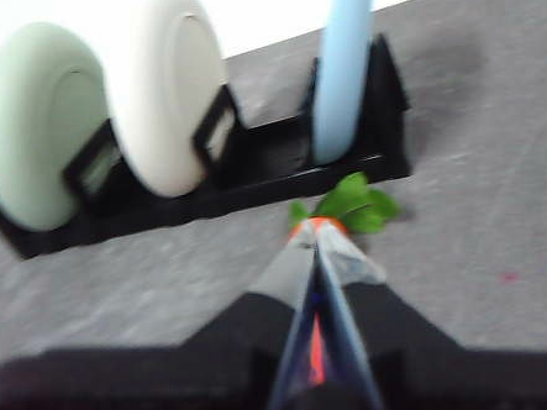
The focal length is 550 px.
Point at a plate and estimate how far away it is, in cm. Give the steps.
Position in the image: (45, 106)
Endpoints: (6, 216), (68, 32)
Span in the image = √((68 − 6)² + (216 − 32)²) = 194 px
Actual span ≈ 16.9 cm
Depth = focal length × actual span ÷ span in the image = 550 × 16.9 ÷ 194 = 47.9 cm
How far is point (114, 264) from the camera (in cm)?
48.9
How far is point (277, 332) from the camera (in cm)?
8.4
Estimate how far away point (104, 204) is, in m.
0.543
